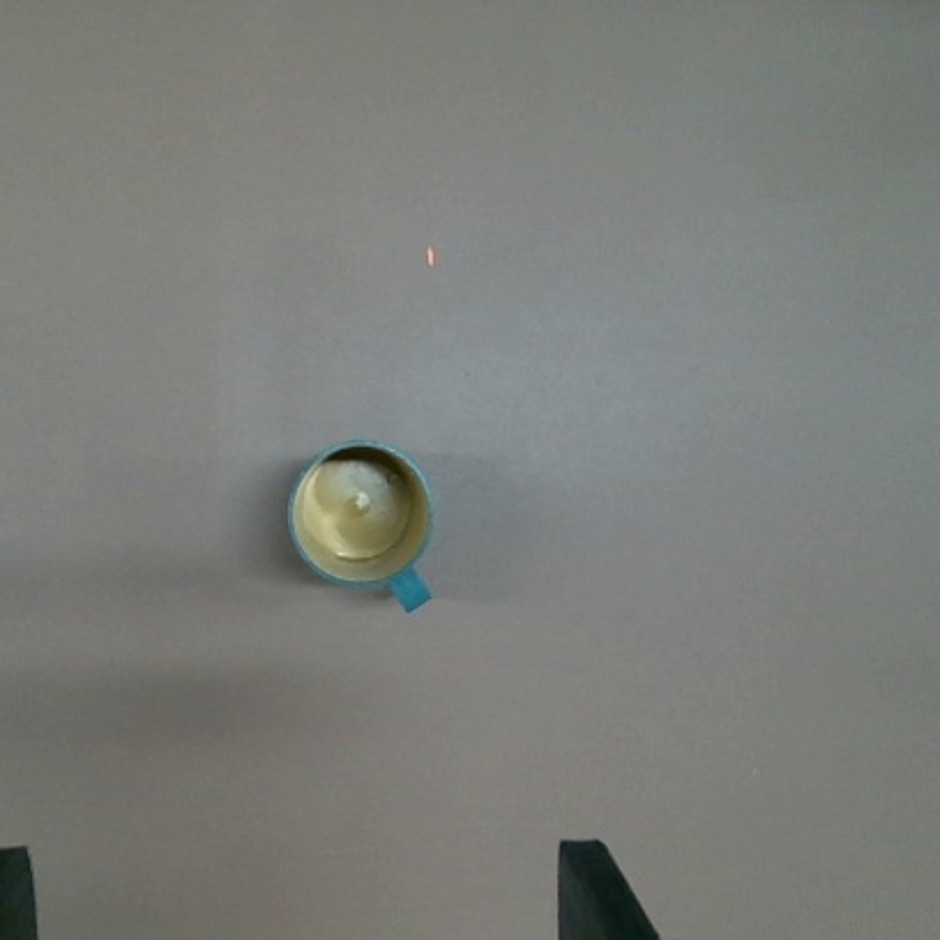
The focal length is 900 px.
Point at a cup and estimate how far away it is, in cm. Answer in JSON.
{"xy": [362, 498], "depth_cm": 58.6}
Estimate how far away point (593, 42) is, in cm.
56.8
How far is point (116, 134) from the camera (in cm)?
56.9
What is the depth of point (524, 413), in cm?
58.5
